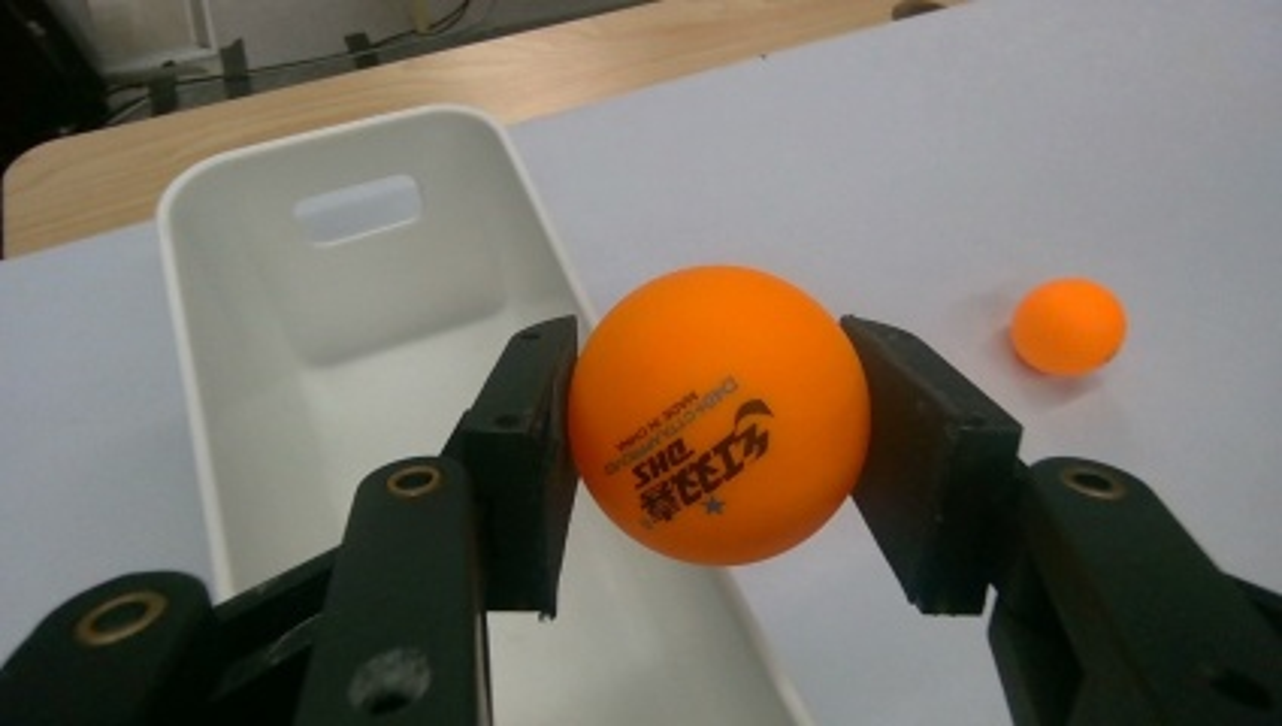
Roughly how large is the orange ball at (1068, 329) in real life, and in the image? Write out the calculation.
Real size ~ 3.8 cm
Edges: (1068, 279), (1068, 373)
Apparent size = 373 - 279 = 94 px
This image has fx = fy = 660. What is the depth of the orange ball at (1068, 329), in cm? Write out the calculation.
Distance = focal length * real size / apparent size = 660 * 3.8 / 94 = 26.7 cm
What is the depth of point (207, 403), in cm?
15.4
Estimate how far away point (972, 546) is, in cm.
7.6
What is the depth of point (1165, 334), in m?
0.296
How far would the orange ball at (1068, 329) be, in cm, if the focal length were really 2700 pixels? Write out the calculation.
Distance = focal length * real size / apparent size = 2700 * 3.8 / 94 = 109.1 cm
